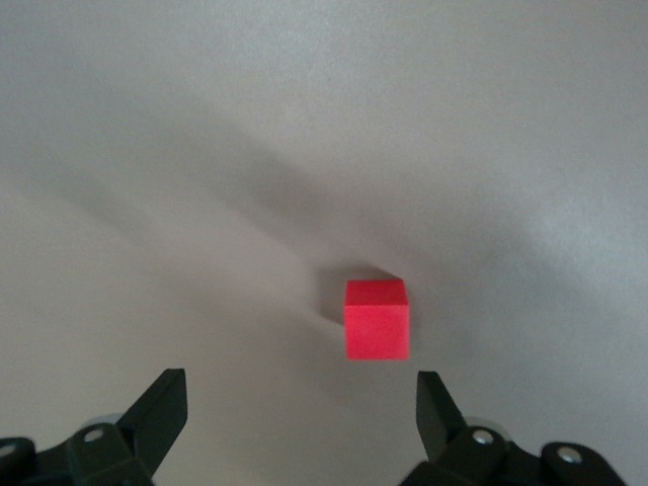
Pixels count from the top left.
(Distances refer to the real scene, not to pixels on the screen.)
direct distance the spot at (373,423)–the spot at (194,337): 12.3 cm
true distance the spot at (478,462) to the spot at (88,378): 25.6 cm
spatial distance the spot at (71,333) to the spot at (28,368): 4.4 cm
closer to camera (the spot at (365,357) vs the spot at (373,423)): the spot at (365,357)
